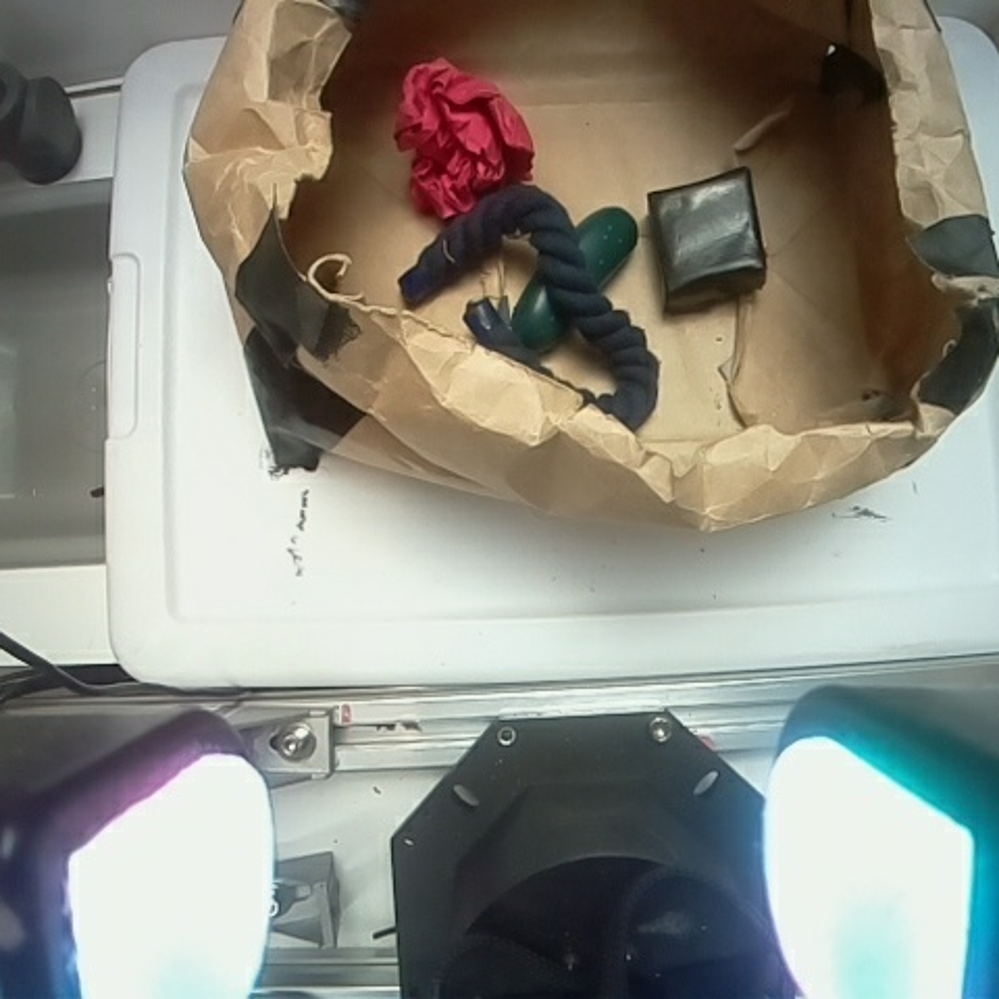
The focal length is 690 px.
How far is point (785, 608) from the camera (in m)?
0.282
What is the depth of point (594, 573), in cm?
28.6
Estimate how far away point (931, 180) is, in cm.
18.6
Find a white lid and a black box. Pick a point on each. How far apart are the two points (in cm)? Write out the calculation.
White lid: at (592, 581), depth ≈ 28.6 cm
Black box: at (706, 234), depth ≈ 27.3 cm
Difference in the image plane ≈ 14.8 cm
Depth difference = 28.6 - 27.3 = 1.3 cm
Straight-line distance = sqrt(difference in the image plane^2 + depth difference^2) = sqrt(14.8^2 + 1.3^2) = 14.9 cm
